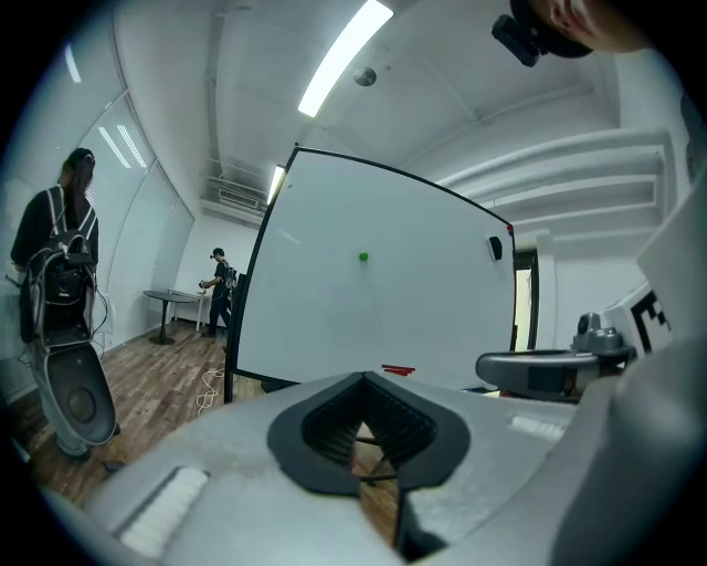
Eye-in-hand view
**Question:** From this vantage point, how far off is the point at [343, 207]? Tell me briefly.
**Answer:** It's about 59.9 cm away.

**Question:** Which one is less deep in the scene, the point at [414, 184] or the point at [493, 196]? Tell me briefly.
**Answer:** The point at [414, 184], I think.

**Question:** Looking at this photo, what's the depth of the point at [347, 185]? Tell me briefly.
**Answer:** I'd estimate 61.4 cm.

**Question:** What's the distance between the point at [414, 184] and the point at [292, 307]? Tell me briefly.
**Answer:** My estimate is 73.1 cm.

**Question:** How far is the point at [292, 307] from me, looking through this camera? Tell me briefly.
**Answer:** The camera is 52.7 cm from the point at [292, 307].

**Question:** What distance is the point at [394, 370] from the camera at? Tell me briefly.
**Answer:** It's 55.0 cm away.

